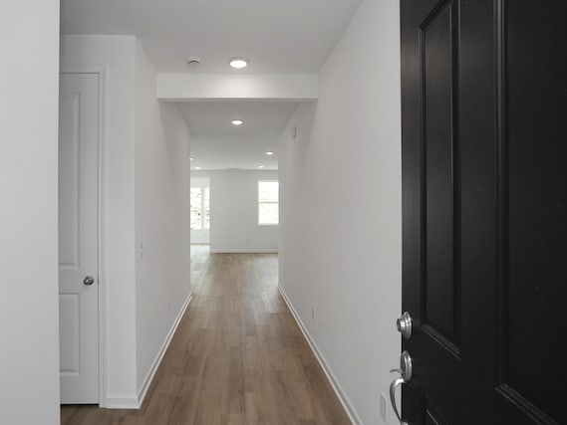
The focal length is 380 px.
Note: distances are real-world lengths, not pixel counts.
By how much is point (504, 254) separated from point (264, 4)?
1.97m

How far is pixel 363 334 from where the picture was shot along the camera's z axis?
2.16 meters

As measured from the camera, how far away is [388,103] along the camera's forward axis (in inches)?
69.7

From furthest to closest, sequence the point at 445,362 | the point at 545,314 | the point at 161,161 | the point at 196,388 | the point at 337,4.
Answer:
the point at 161,161 → the point at 196,388 → the point at 337,4 → the point at 445,362 → the point at 545,314

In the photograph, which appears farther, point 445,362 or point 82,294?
point 82,294

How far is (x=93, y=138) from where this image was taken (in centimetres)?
244

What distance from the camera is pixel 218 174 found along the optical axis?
11381 millimetres

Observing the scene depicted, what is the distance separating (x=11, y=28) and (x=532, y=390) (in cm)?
140

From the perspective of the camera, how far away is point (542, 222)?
1.76 ft

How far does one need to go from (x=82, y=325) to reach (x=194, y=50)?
81.2 inches

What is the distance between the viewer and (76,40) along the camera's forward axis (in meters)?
2.42

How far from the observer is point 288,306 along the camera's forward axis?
513cm

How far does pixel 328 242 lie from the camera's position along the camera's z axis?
3.01m

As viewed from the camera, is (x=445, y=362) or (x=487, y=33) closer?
(x=487, y=33)

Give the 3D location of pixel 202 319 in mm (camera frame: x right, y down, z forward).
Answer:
(-963, 1280, 4460)

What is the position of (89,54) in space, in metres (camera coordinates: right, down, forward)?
(-1.27, -1.04, 2.43)

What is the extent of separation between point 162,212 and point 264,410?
1.93m

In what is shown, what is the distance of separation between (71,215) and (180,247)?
2.26m

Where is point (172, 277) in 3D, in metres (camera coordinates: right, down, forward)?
(-1.20, 0.70, 4.04)

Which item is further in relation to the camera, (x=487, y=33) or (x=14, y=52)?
(x=14, y=52)

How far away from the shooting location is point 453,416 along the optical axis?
0.76m

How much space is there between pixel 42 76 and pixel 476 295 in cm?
132

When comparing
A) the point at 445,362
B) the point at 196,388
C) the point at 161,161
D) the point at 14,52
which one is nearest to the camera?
the point at 445,362
